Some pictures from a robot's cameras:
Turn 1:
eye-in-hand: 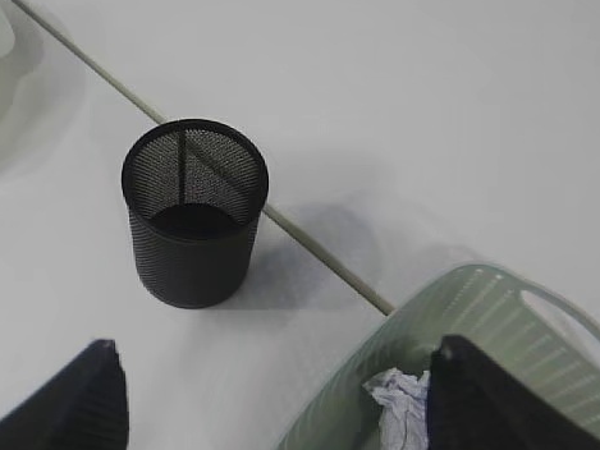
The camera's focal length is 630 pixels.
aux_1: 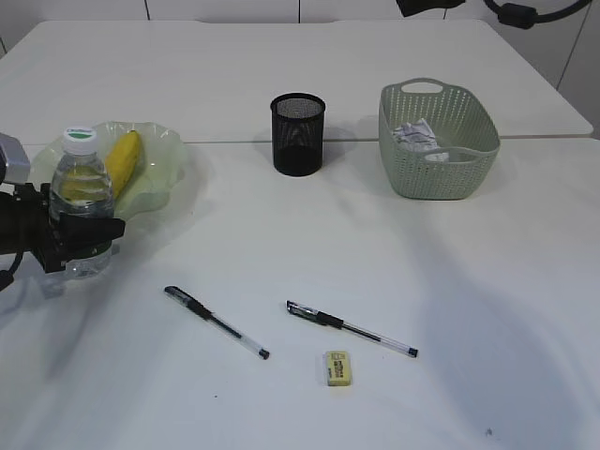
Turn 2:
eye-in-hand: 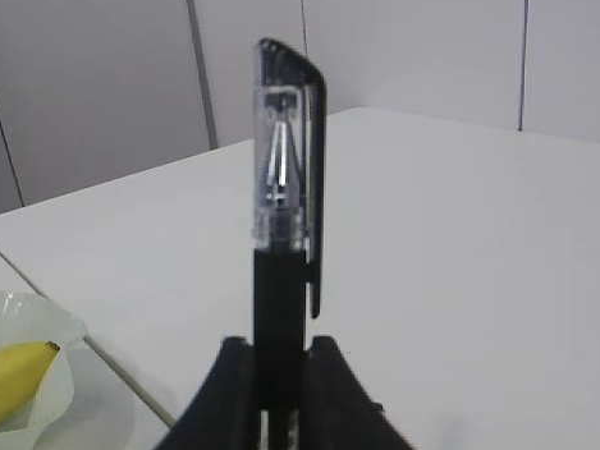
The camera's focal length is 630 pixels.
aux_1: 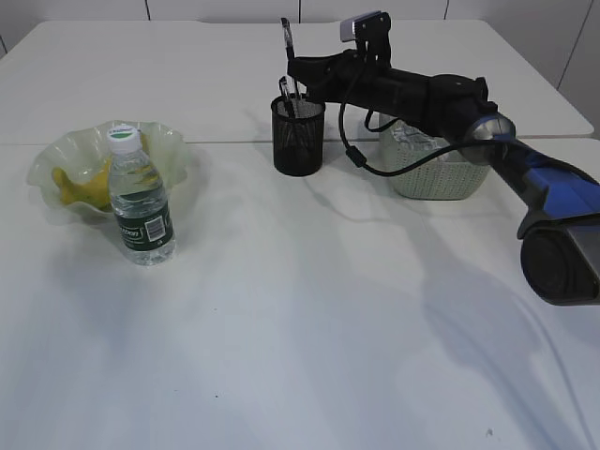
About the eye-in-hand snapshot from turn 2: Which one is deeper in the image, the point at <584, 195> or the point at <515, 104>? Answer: The point at <515, 104>.
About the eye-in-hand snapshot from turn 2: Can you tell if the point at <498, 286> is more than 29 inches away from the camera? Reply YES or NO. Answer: NO.
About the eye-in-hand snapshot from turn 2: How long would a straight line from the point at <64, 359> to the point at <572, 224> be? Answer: 17.1 inches.
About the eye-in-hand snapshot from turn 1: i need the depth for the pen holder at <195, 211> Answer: 17.4 inches.
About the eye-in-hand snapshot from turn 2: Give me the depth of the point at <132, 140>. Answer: 53.3 inches.
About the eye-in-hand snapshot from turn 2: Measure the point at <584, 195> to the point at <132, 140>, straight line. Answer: 38.9 inches.
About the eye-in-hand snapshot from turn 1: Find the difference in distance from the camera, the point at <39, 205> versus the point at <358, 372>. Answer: 3.0 inches.
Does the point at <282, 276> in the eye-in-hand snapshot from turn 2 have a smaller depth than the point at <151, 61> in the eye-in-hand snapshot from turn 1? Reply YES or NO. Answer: YES.
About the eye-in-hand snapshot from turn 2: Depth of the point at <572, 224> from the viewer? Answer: 21.9 inches.
